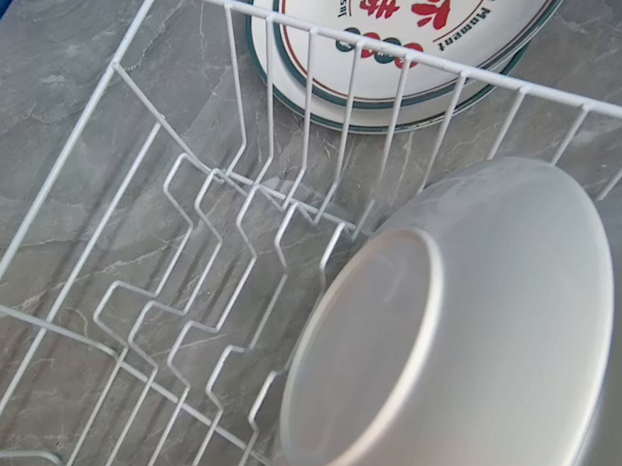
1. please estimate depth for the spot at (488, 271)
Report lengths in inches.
6.9 inches.
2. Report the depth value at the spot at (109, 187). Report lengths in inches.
14.5 inches.
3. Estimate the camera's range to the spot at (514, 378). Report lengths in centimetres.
15.0 centimetres.
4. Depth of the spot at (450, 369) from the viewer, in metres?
0.164 metres.
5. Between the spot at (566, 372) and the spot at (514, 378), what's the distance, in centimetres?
1.3 centimetres.
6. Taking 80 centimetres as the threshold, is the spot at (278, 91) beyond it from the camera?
Nope.
